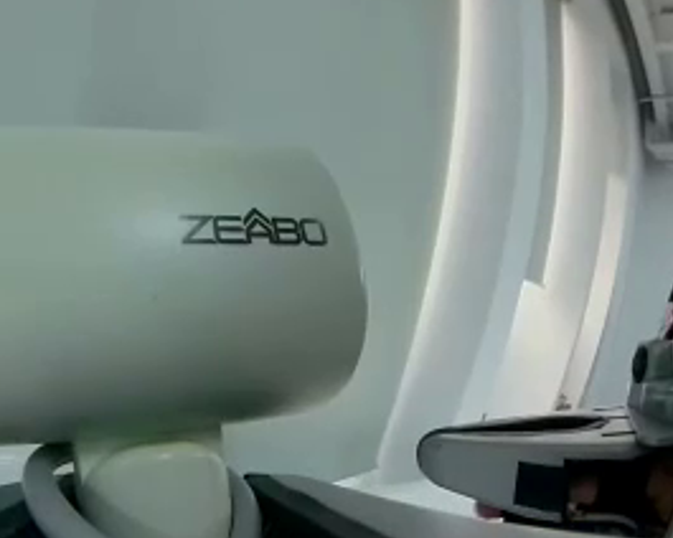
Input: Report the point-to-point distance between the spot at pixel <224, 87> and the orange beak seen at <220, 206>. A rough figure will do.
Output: I can't answer that: there isn't an orange beak in the photo.
